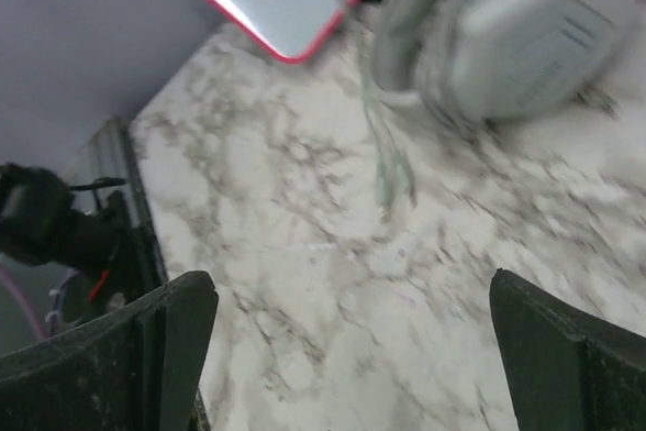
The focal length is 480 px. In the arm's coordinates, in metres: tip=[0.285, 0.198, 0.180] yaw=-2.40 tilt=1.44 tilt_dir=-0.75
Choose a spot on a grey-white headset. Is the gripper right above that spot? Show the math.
Grey-white headset: pixel (524, 37)
Going straight down, the gripper lands at: (508, 383)
Gap right in the image ≈ 0.061 m
Gap up in the image ≈ 0.169 m
Image right, in the arm's axes = (cos(yaw), sin(yaw)) = (cos(-2.40), sin(-2.40)) = (-0.737, -0.675)
Image up, in the arm's axes = (-sin(yaw), cos(yaw)) = (0.675, -0.737)
Move = gap right × image right + gap up × image up = 0.061 × (-0.737, -0.675) + 0.169 × (0.675, -0.737) = (0.069, -0.166) m
Target = tip + move = (0.285, 0.198) + (0.069, -0.166) = (0.354, 0.032) m
Distance to move = √(0.069² + (-0.166)²) = 0.180 m
Lined up (within 0.02 m)? 0.180 ≥ 0.02, so no
